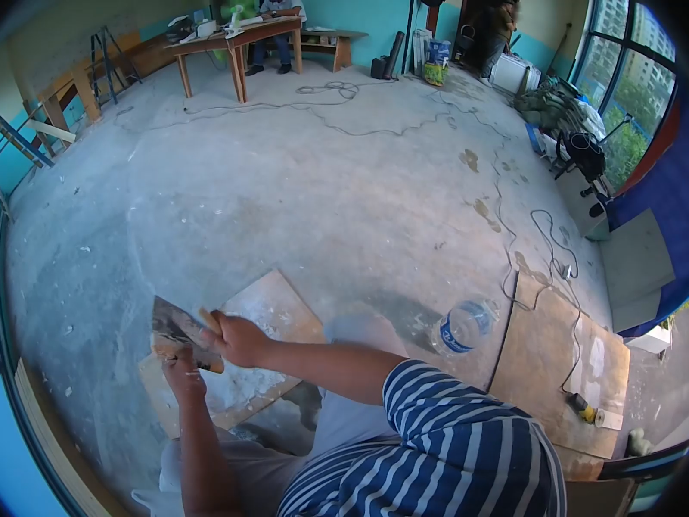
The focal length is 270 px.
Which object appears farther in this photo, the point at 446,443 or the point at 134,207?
the point at 134,207

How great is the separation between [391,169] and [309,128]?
0.65m

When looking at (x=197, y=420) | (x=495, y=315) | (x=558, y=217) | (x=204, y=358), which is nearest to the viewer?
(x=197, y=420)

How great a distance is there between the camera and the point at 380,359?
0.39 meters

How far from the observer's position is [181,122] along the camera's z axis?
1.66 meters

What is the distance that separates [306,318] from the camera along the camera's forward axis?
3.105 feet

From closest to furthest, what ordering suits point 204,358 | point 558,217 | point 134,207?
point 204,358
point 134,207
point 558,217

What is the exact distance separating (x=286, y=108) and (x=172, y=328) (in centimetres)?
182.1

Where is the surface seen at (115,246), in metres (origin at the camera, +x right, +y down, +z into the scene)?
(-1.207, -0.070, 1.002)

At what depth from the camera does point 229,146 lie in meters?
1.49

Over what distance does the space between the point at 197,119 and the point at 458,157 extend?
6.524 ft

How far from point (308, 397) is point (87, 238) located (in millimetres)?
1527

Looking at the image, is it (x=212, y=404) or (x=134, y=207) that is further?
(x=134, y=207)

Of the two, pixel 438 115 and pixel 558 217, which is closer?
pixel 558 217

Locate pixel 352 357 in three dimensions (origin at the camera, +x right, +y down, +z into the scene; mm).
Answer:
(14, 155, 392)

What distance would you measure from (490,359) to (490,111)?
232.3cm

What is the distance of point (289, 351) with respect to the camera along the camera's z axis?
391 mm

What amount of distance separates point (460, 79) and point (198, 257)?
11.008 feet

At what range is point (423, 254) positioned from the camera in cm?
113.2

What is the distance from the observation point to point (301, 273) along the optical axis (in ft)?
3.45

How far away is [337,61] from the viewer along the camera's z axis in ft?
7.13

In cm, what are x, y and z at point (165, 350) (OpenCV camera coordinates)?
(-30.8, 15.9, 35.9)

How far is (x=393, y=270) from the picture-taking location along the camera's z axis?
1083mm
